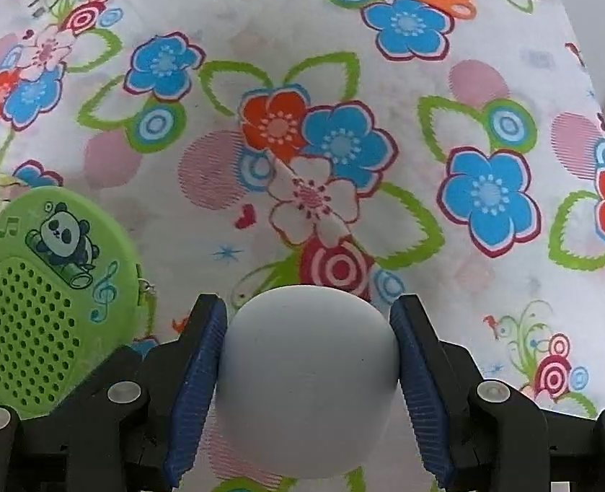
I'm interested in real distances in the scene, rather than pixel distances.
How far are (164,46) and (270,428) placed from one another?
344 millimetres

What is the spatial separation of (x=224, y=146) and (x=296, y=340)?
9.47 inches

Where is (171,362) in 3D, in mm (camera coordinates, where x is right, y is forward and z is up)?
(-28, 91, -26)

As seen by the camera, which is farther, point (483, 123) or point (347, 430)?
point (483, 123)

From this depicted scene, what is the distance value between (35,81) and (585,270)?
0.51 metres

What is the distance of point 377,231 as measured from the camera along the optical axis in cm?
29.5

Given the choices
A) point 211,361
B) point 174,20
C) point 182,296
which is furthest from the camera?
point 174,20

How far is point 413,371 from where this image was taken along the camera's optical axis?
98 millimetres

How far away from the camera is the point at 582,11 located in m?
0.54

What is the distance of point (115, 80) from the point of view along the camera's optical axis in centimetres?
34.9

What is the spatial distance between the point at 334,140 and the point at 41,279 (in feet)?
0.77

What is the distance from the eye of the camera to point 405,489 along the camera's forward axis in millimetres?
242

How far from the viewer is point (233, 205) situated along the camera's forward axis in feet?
1.00

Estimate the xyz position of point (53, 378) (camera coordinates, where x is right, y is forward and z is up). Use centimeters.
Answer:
(-8.5, 13.1, -4.8)

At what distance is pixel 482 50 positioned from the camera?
0.34 m

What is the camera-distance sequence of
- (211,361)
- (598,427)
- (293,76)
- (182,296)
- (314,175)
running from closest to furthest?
(598,427) < (211,361) < (182,296) < (314,175) < (293,76)

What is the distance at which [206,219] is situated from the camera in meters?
0.30

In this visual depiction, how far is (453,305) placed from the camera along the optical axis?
277 mm

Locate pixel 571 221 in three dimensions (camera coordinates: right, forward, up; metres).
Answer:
(0.202, 0.290, 0.014)

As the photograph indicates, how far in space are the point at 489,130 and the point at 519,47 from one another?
0.356 feet

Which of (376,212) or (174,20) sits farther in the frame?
(174,20)

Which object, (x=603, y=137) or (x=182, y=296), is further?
(x=603, y=137)

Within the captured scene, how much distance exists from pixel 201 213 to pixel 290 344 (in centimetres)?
21.3
